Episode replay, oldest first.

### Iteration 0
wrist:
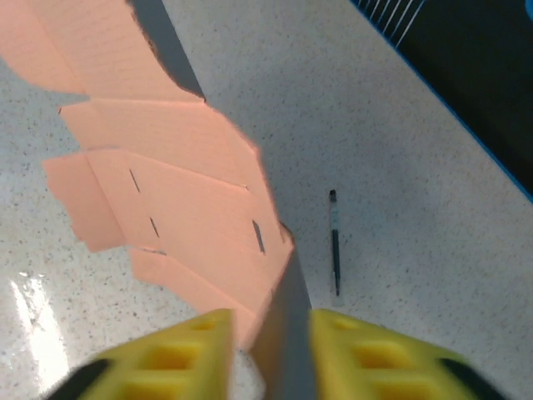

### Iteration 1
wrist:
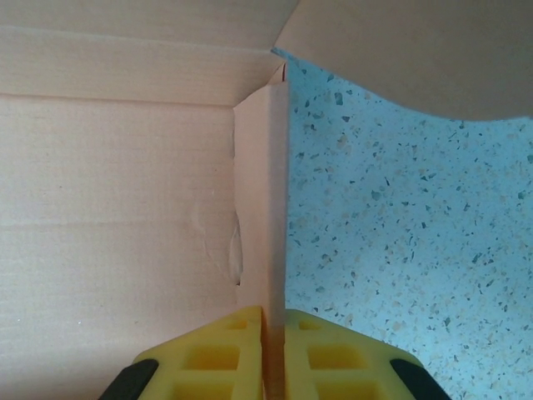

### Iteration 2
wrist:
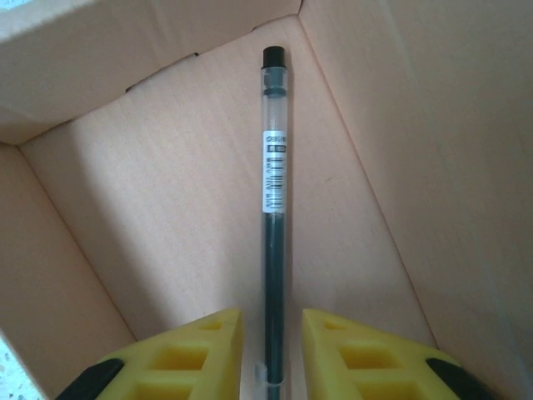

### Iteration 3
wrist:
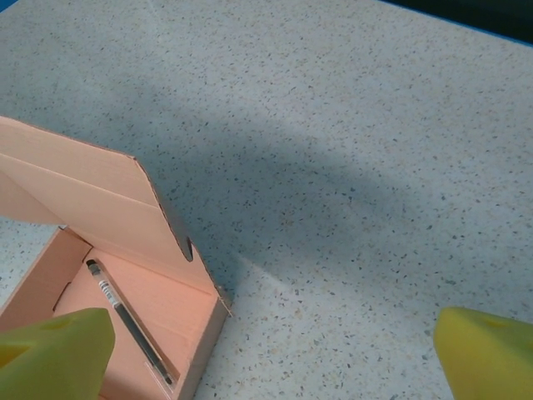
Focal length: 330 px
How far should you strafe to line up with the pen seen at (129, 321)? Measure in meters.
left by 0.114
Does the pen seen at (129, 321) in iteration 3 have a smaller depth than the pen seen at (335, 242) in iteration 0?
yes
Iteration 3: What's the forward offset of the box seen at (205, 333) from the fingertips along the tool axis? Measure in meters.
0.094
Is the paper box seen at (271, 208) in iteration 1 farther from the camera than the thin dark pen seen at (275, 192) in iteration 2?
no
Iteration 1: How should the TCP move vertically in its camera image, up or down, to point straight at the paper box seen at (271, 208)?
up
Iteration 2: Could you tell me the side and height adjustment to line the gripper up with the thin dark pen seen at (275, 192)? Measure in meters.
right by 0.001 and up by 0.029
